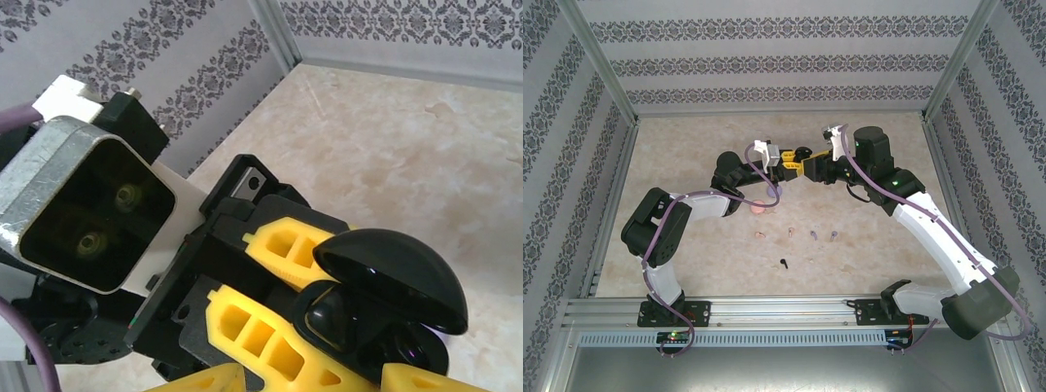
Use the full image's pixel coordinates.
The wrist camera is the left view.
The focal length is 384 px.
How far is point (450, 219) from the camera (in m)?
0.45
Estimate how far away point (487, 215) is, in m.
0.43
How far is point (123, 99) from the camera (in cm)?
12.1
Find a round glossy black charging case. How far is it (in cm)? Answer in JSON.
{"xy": [384, 277], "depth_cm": 10.0}
